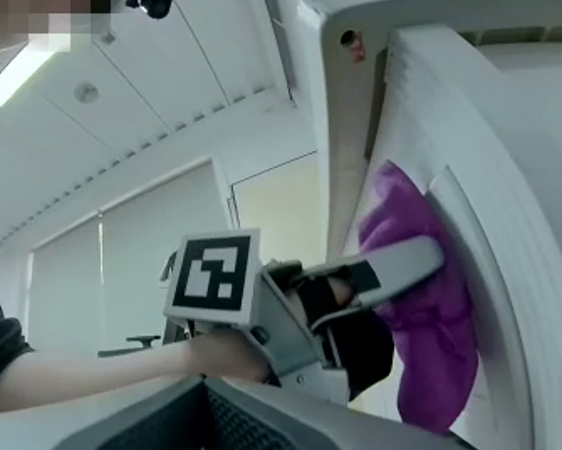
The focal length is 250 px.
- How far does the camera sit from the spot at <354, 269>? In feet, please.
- About 0.5 feet from the camera.
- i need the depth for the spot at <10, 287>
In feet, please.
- About 8.4 feet.
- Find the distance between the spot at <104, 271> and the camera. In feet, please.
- The camera is 8.4 feet from the spot at <104, 271>.
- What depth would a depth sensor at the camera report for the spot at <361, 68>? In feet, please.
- It's roughly 0.7 feet from the lens.
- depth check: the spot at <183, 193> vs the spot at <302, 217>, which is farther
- Looks like the spot at <183, 193>.
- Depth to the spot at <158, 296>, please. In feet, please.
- Around 7.7 feet.
